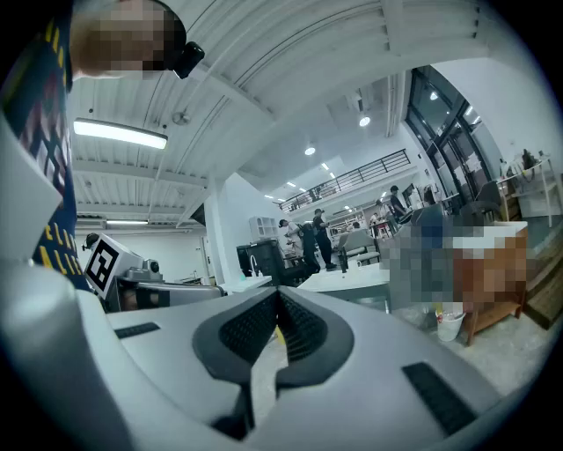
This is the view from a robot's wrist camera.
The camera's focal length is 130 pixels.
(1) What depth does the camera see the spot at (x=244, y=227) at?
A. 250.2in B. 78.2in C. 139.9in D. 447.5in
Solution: C
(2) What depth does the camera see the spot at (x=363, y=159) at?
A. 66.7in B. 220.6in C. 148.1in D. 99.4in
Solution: B
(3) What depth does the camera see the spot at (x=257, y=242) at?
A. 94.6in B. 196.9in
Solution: A
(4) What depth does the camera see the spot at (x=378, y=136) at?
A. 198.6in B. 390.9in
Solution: A
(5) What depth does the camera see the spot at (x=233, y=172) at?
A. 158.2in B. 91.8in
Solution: B
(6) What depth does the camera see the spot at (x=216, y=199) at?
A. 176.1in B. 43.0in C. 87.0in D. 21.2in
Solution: C
